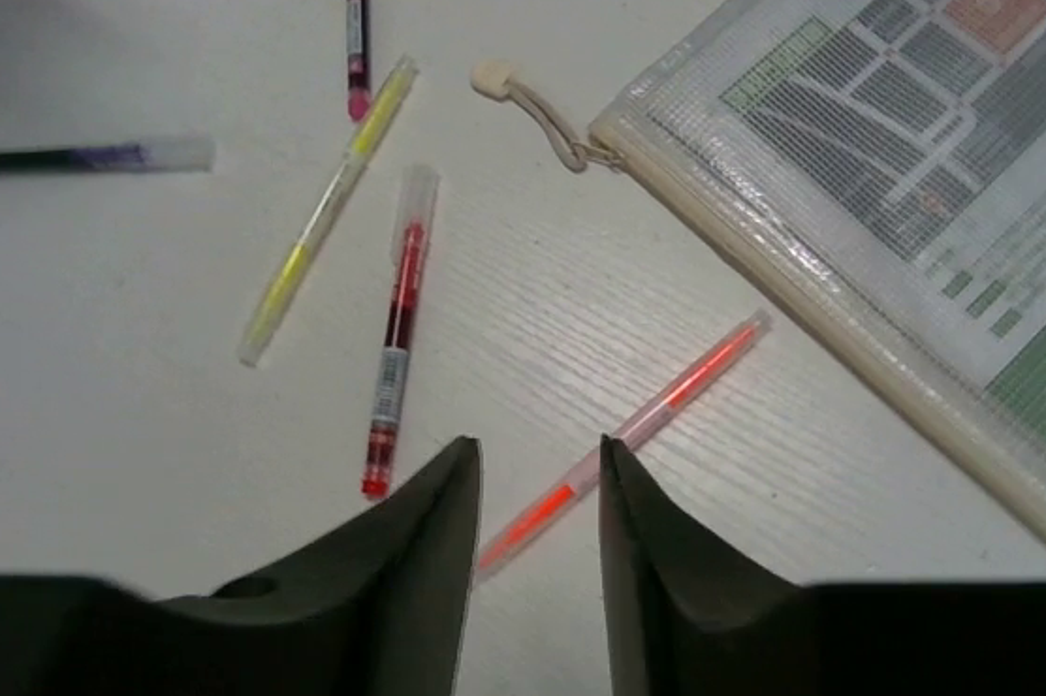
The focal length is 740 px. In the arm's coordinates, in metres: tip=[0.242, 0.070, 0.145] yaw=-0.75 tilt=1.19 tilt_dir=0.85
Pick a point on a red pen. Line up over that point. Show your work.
Red pen: at (416, 202)
Where the gripper would land: (586, 522)
Gap right in the image ≈ -0.072 m
Gap up in the image ≈ 0.133 m
Image right, in the arm's axes = (cos(yaw), sin(yaw)) = (cos(-0.75), sin(-0.75)) = (0.732, -0.682)
Image up, in the arm's axes = (-sin(yaw), cos(yaw)) = (0.682, 0.732)
Move = gap right * image right + gap up * image up = -0.072 * (0.732, -0.682) + 0.133 * (0.682, 0.732) = (0.038, 0.146) m
Target = tip + move = (0.242, 0.070) + (0.038, 0.146) = (0.280, 0.216) m
Length of the move = sqrt(0.038^2 + 0.146^2) = 0.151 m
Lined up to begin with (within 0.02 m)? 0.151 >= 0.02, so no
